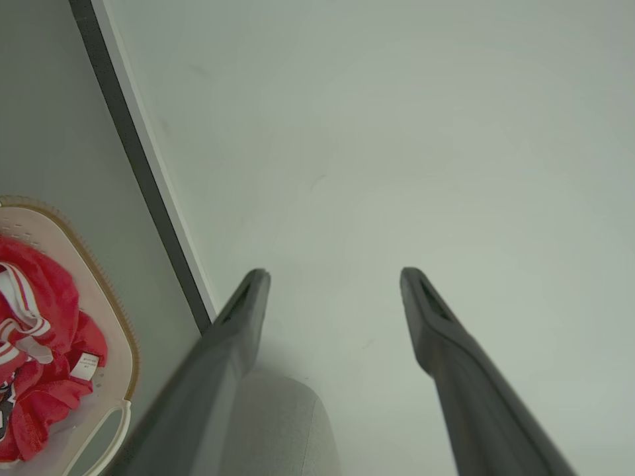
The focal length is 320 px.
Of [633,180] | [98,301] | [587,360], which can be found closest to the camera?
[98,301]

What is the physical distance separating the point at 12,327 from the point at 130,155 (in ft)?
1.369

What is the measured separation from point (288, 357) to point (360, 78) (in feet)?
2.209

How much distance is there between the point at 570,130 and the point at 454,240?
257mm

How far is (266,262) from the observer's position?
0.715 m

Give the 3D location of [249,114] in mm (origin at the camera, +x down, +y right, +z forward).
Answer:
(-217, -118, 575)

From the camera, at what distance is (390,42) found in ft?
1.619

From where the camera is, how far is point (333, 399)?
894 millimetres

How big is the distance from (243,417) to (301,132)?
0.561 metres

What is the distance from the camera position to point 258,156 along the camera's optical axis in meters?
0.608

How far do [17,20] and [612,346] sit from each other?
1.234 meters

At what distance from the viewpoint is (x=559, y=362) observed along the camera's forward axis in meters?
0.715

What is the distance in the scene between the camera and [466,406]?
6.1cm

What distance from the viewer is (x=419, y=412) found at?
0.870m

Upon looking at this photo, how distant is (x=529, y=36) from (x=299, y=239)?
1.659ft

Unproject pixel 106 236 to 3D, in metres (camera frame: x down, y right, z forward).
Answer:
(-0.003, -0.379, 0.583)

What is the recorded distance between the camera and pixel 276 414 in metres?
0.633

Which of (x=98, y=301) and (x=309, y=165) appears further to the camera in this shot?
(x=309, y=165)

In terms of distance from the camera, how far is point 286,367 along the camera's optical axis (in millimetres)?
864

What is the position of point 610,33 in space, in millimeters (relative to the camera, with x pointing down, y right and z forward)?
(-296, 421, 441)

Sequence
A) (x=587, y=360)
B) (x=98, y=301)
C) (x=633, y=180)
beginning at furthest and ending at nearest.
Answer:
(x=587, y=360) > (x=633, y=180) > (x=98, y=301)
